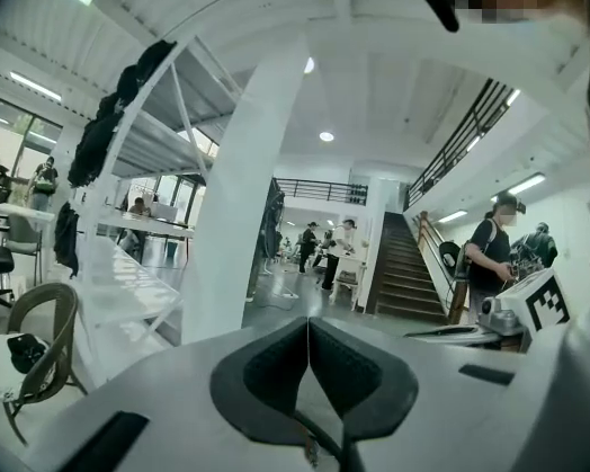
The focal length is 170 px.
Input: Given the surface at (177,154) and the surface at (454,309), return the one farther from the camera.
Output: The surface at (454,309).
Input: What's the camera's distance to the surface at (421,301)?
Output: About 226 cm.
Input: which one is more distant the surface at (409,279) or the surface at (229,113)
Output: The surface at (409,279).
